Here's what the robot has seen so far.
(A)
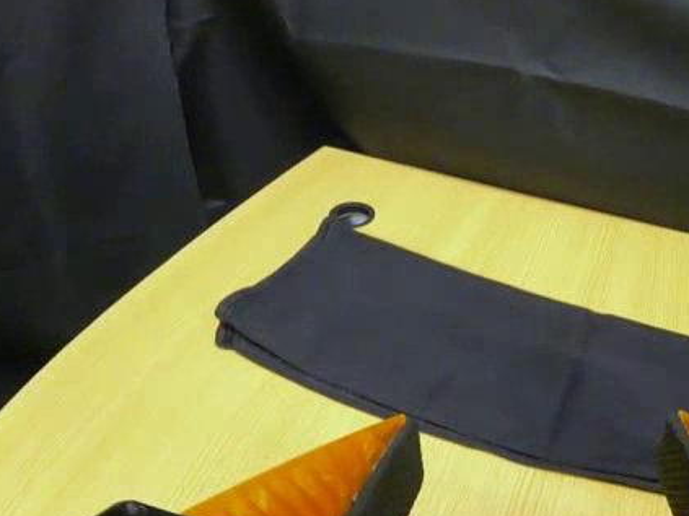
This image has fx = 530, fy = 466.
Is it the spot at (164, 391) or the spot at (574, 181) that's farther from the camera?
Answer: spot at (574, 181)
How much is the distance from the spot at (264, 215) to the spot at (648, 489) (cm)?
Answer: 51.7
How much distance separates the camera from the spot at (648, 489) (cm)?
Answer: 29.4
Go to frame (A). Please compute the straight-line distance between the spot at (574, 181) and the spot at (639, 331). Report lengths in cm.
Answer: 22.4
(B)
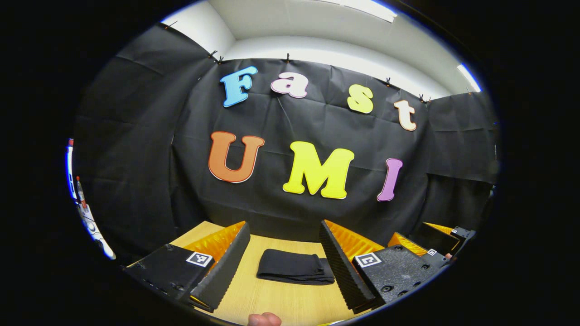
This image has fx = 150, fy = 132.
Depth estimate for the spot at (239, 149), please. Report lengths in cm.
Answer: 73.4
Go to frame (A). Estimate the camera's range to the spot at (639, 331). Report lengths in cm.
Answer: 41.3
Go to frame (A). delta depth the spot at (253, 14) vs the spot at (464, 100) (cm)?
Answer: 8.8
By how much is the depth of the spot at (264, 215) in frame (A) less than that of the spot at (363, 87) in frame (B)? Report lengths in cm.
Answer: 10.3
